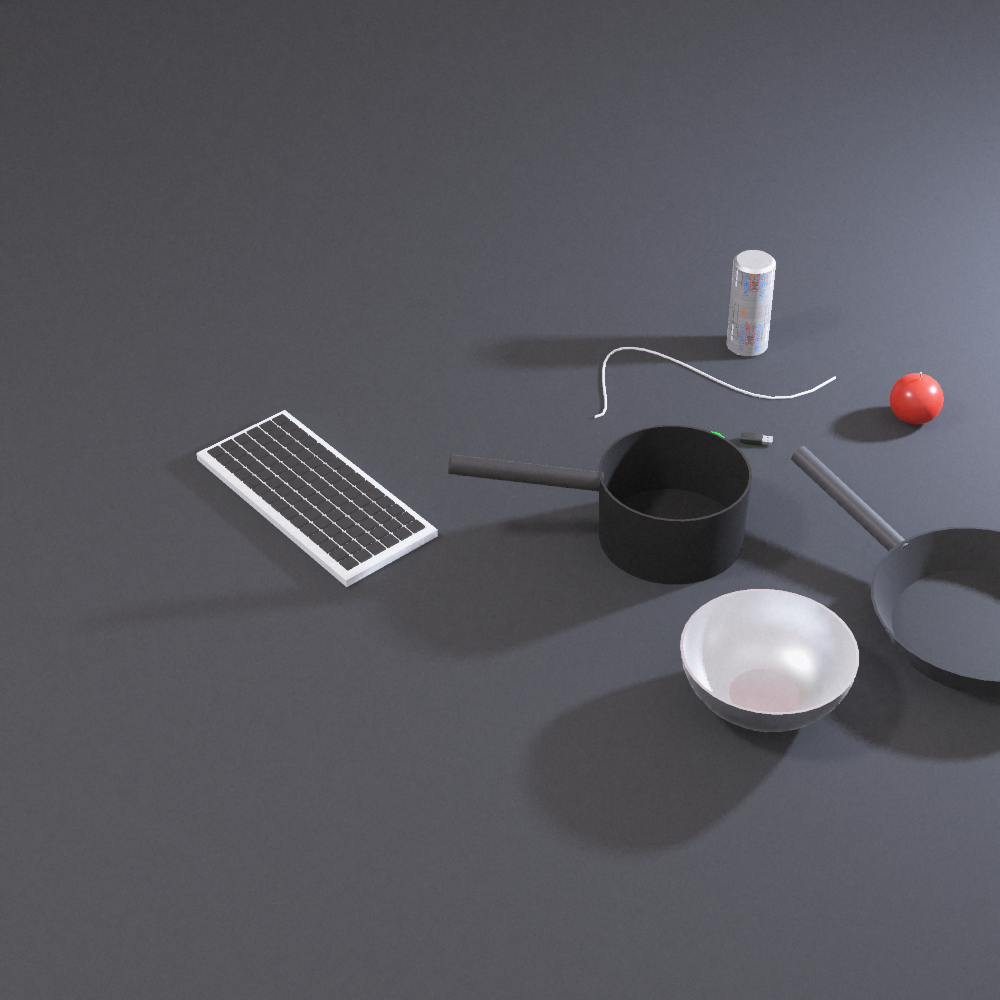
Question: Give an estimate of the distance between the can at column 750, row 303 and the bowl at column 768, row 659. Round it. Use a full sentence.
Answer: A string stretched from the can at column 750, row 303 to the bowl at column 768, row 659 would measure 56cm.

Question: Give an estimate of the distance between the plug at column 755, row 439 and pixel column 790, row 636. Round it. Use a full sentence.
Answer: A string stretched from the plug at column 755, row 439 to pixel column 790, row 636 would measure 36cm.

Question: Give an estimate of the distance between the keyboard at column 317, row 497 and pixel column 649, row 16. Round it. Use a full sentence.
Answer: A string stretched from the keyboard at column 317, row 497 to pixel column 649, row 16 would measure 138cm.

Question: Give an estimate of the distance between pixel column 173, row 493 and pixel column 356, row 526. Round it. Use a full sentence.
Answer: A string stretched from pixel column 173, row 493 to pixel column 356, row 526 would measure 24cm.

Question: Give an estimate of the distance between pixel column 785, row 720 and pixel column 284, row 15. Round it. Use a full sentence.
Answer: A string stretched from pixel column 785, row 720 to pixel column 284, row 15 would measure 184cm.

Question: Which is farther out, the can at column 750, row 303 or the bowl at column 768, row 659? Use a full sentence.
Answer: Comparing how far the can at column 750, row 303 and the bowl at column 768, row 659 are from the camera, the farther is the can.

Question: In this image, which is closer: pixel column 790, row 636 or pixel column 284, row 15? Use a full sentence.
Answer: In the depth comparison of pixel column 790, row 636 and pixel column 284, row 15, the closer one is pixel column 790, row 636.

